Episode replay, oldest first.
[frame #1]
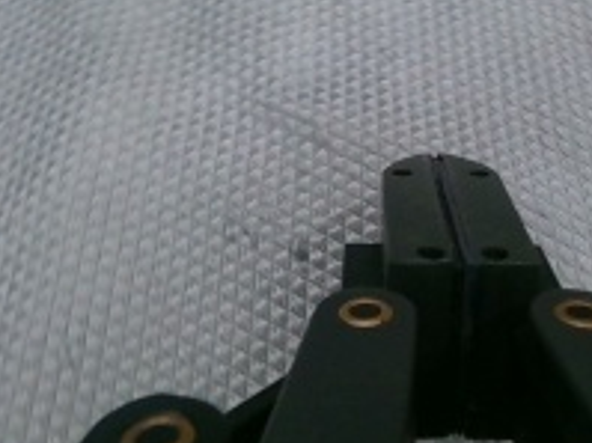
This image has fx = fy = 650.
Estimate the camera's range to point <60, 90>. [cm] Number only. 16.3
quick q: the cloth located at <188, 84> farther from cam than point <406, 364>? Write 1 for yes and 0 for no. 1
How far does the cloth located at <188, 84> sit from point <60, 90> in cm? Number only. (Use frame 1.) 3.1
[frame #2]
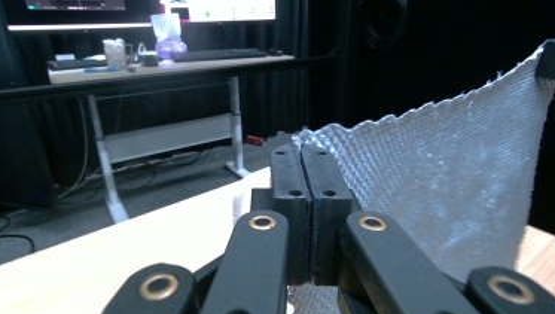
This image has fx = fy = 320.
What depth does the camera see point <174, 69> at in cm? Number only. 119.6
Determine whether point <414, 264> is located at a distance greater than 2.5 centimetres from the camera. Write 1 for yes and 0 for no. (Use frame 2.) 1
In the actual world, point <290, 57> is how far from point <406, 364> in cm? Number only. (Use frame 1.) 11.0
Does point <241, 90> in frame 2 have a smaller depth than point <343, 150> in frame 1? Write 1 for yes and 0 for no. 0
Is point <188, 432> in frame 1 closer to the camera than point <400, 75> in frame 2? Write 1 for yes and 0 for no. 1
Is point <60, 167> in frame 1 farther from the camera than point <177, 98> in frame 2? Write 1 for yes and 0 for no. 0
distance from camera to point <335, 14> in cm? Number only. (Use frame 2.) 147.4
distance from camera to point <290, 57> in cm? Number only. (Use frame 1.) 15.9
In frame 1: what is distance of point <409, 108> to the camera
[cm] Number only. 15.1
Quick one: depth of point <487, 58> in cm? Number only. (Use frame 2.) 114.4
